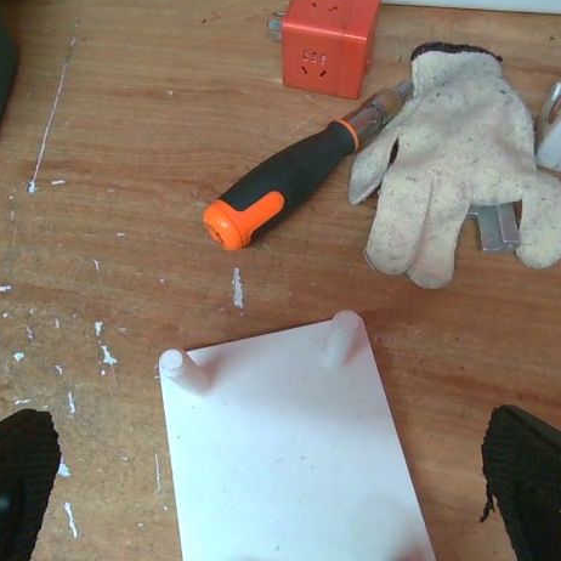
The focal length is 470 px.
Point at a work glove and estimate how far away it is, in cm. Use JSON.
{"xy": [452, 185], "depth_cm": 27.8}
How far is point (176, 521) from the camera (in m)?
0.25
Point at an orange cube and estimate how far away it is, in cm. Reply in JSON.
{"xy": [333, 33], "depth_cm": 30.8}
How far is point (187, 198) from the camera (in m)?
0.33
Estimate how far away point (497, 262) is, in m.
0.30
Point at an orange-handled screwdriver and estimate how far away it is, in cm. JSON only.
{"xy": [282, 191], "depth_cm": 28.9}
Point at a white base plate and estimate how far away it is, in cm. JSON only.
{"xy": [282, 488], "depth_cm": 23.9}
